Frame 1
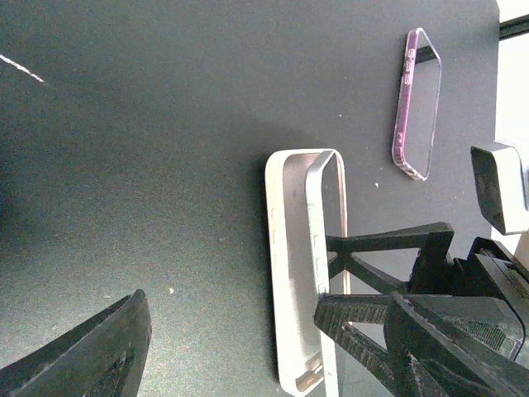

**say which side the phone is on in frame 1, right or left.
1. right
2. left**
1.

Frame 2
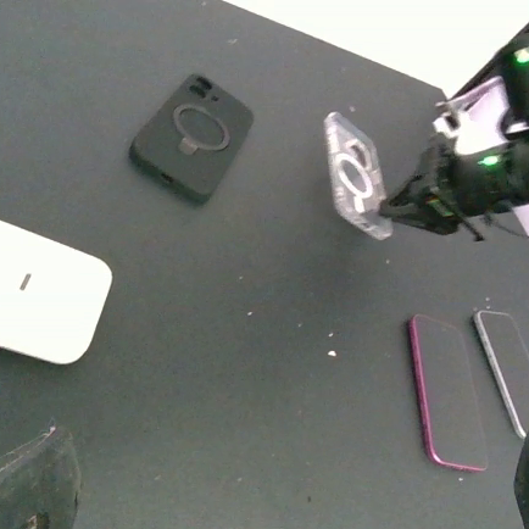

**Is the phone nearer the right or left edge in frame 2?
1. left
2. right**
2.

